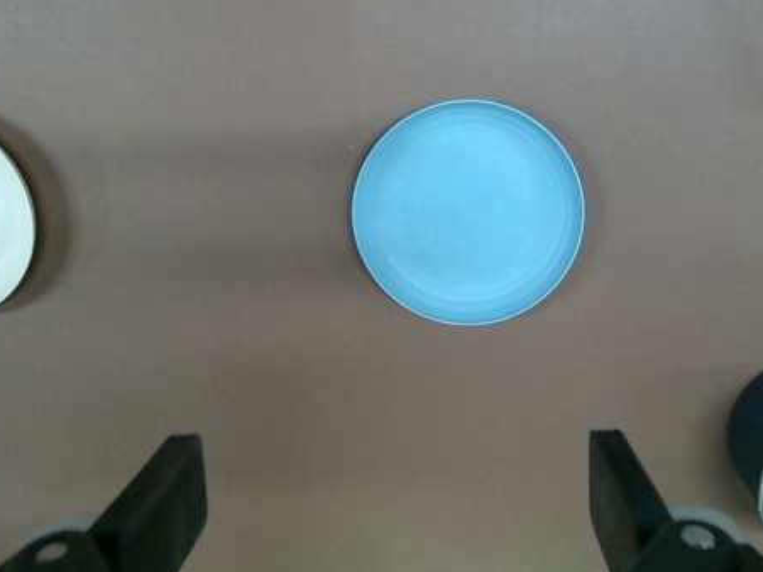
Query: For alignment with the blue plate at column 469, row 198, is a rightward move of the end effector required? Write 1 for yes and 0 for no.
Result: 1
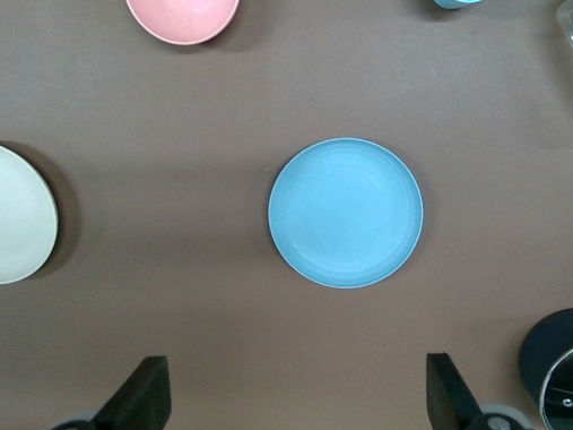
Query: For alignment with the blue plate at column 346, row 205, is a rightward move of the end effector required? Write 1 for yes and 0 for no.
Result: 1
